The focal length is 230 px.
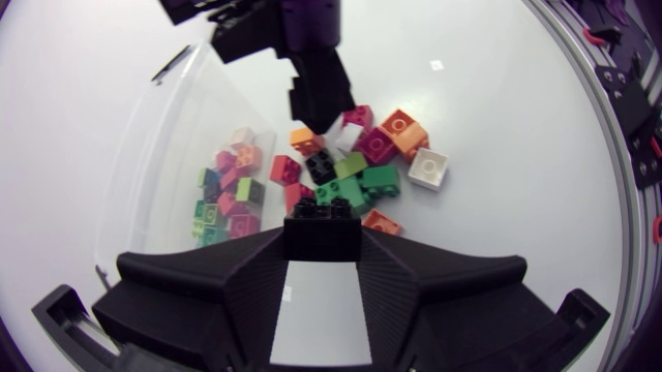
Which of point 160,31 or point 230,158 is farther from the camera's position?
point 160,31

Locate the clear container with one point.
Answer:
[153,155]

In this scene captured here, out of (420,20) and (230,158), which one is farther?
(420,20)

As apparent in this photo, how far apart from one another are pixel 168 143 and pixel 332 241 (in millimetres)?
159

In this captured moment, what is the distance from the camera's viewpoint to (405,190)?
22.8 centimetres

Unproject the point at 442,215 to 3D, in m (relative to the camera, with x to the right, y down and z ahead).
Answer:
(0.116, 0.045, 0.202)

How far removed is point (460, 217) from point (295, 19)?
22.1 cm

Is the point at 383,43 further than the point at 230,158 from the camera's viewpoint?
Yes

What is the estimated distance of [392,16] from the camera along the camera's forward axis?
33.6cm

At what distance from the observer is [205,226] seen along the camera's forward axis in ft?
0.68

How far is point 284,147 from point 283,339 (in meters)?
0.26

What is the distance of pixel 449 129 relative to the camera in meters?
0.23

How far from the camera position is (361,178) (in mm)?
231

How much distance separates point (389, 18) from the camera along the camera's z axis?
0.34 m

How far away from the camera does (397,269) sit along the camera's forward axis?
0.05 m

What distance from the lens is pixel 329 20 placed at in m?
0.15

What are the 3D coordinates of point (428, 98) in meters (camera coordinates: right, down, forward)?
(0.129, -0.084, 0.252)

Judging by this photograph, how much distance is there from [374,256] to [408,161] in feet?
0.56

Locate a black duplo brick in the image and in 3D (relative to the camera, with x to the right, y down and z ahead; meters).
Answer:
(322, 215), at (0.000, 0.020, 0.100)
